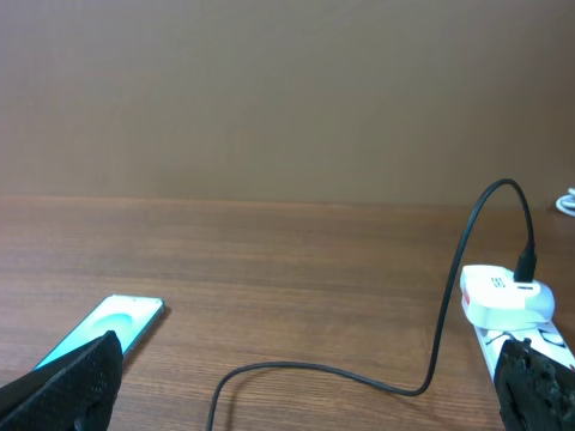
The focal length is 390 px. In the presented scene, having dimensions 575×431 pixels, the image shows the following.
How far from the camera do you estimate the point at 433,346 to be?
0.340 meters

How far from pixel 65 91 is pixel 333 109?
16.69 inches

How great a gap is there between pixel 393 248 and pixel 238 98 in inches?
12.48

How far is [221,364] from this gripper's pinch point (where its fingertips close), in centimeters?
26.7

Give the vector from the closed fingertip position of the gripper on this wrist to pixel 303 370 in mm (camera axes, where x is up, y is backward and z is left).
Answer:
(-96, -232, -9)

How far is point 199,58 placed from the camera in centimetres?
57.3

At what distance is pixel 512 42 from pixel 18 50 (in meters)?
0.720

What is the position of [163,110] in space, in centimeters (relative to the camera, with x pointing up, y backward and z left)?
(16.4, -61.8, 19.3)

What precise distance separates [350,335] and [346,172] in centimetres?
31.5

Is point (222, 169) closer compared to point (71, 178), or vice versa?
point (222, 169)

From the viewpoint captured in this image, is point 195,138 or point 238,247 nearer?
point 238,247

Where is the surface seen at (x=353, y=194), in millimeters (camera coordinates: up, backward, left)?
(34, -629, -109)

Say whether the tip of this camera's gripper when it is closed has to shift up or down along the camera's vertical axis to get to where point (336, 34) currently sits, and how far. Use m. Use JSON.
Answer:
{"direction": "up", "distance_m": 0.284}

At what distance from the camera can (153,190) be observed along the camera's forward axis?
0.686 m

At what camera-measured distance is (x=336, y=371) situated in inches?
12.63

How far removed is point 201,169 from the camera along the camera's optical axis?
2.140 feet

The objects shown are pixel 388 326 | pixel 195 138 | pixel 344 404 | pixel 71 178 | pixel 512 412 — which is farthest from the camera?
pixel 71 178

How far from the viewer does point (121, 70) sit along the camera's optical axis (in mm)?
600

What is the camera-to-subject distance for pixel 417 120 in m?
0.562

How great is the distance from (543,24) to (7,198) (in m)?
0.889

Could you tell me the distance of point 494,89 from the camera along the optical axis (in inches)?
20.72

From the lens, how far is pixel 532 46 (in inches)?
19.48

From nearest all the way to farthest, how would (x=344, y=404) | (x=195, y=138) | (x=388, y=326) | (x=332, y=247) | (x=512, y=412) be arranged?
(x=512, y=412) < (x=344, y=404) < (x=388, y=326) < (x=332, y=247) < (x=195, y=138)

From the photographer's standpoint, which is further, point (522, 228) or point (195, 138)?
point (195, 138)

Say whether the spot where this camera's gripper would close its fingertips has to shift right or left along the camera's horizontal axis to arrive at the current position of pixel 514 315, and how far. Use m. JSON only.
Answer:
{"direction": "right", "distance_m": 0.182}

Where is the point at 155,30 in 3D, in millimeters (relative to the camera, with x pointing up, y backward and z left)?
(266, -566, 189)

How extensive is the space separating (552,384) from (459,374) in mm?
277
